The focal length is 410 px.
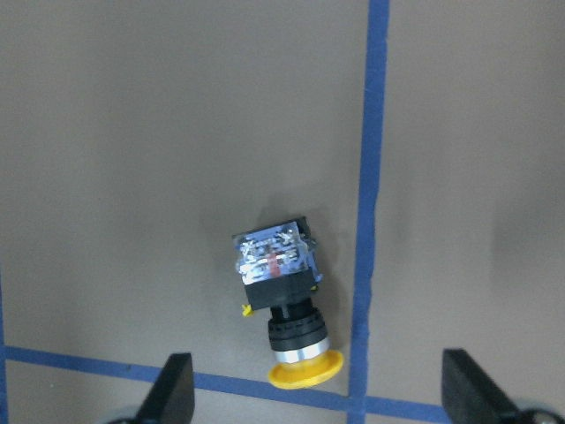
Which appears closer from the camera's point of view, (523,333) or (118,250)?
(523,333)

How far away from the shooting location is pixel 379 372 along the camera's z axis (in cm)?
21.5

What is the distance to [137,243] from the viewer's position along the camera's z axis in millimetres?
243

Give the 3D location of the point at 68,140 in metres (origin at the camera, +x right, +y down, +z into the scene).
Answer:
(-0.130, -0.044, 0.247)

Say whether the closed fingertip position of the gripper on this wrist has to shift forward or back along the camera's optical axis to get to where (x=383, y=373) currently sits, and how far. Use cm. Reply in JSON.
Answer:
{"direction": "forward", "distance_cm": 5.4}

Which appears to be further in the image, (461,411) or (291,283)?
(291,283)

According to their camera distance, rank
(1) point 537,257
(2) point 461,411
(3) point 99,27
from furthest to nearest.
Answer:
(3) point 99,27 > (1) point 537,257 > (2) point 461,411

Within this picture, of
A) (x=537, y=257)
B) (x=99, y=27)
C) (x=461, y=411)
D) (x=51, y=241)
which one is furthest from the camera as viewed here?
(x=51, y=241)

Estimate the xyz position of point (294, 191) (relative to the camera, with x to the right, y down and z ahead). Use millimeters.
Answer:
(6, -12, 216)

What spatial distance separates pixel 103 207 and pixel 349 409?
0.597ft

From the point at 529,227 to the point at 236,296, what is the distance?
15.2 centimetres

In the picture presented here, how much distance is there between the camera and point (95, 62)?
0.778 feet

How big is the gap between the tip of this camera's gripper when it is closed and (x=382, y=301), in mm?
65

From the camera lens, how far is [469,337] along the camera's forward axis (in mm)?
203

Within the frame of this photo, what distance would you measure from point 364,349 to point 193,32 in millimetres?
192

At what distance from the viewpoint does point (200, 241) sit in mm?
233

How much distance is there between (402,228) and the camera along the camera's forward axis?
0.20 meters

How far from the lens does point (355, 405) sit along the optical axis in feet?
0.72

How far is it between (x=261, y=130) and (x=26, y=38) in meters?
0.16

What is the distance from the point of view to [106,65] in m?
0.24

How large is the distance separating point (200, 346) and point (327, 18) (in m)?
0.19

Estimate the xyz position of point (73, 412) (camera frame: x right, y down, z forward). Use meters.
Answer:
(-0.137, 0.130, 0.267)

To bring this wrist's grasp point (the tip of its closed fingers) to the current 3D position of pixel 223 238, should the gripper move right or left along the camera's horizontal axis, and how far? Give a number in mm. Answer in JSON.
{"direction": "left", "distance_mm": 46}

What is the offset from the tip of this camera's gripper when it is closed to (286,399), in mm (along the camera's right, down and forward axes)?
(-11, 46, 69)

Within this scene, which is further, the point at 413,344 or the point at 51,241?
the point at 51,241

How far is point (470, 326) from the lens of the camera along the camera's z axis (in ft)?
0.66

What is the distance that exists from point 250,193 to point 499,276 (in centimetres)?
13.1
